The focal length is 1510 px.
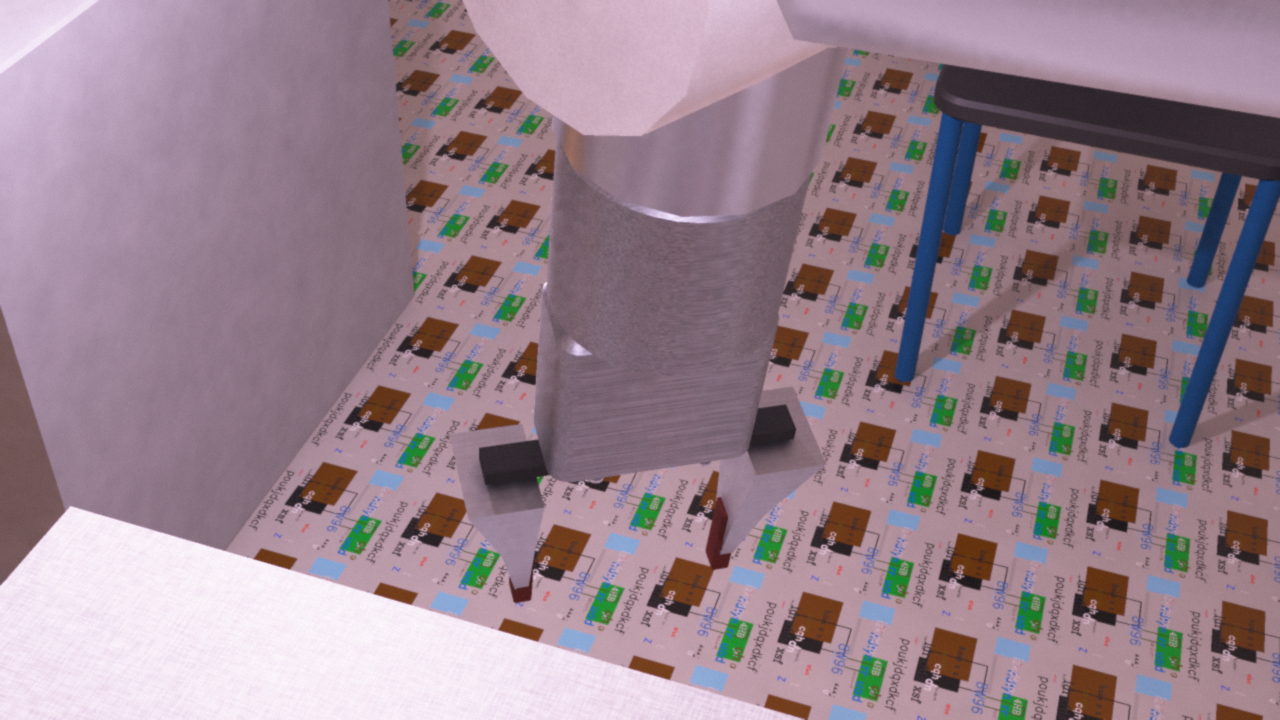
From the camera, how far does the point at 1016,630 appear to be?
1793 millimetres

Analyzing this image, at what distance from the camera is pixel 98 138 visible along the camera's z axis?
55.76 inches

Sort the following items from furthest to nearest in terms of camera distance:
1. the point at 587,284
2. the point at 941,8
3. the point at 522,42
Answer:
the point at 587,284
the point at 522,42
the point at 941,8

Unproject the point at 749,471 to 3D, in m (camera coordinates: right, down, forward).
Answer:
(0.034, 0.035, 0.472)

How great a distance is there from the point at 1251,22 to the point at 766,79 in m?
0.124

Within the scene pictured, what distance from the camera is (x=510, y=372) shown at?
2124 mm

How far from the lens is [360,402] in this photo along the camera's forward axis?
206.8cm

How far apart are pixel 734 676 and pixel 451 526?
41.3cm

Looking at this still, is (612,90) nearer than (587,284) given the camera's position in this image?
Yes

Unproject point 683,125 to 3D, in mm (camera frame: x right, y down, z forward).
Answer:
(10, -51, 330)

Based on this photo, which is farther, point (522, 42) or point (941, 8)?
point (522, 42)

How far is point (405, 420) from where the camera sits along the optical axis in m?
2.043

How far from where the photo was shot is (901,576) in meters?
1.853

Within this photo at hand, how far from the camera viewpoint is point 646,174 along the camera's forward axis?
1.127 ft

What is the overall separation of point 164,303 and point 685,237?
4.391 feet

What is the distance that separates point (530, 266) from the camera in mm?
2313

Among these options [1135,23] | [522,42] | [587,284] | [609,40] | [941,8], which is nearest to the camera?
[1135,23]

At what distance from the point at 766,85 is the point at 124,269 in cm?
130.2

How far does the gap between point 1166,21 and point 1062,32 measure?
19mm

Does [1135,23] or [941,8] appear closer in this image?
[1135,23]

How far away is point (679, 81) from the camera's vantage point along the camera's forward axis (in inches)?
11.28

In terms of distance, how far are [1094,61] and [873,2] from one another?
1.66 inches

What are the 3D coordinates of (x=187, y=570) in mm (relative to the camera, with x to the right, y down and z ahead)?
(-295, 137, 983)
